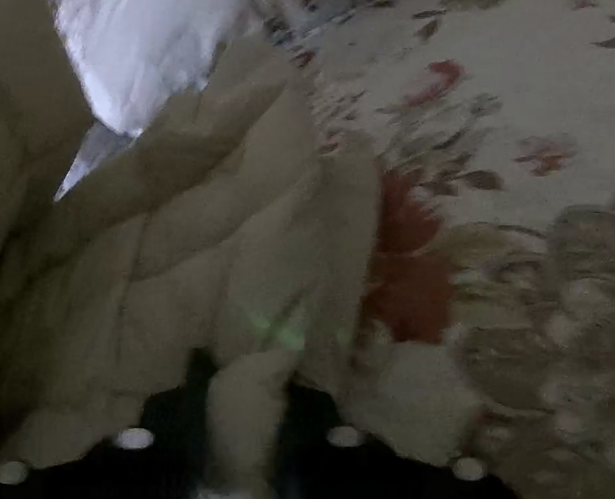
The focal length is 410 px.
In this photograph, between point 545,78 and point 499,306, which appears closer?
point 499,306

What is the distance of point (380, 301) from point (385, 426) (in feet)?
0.165

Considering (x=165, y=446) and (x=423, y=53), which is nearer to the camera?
(x=165, y=446)

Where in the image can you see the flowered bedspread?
(572,107)

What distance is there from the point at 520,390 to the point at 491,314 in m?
0.030

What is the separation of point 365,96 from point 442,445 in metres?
0.200

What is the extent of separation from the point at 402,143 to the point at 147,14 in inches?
9.65

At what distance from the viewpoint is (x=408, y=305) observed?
15.3 cm

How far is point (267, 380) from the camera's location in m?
0.099

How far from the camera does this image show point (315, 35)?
1.069 ft

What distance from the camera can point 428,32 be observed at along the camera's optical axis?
0.799 feet

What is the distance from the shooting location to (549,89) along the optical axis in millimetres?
167

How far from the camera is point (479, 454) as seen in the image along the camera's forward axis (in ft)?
0.358

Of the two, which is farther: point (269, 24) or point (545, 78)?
point (269, 24)

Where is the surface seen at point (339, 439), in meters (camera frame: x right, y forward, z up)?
(0.008, 0.078, -0.039)

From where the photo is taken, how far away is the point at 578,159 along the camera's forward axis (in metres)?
0.142

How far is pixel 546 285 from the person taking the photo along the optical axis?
12.7cm

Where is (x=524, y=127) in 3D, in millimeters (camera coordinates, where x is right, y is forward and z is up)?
(104, 166, 56)
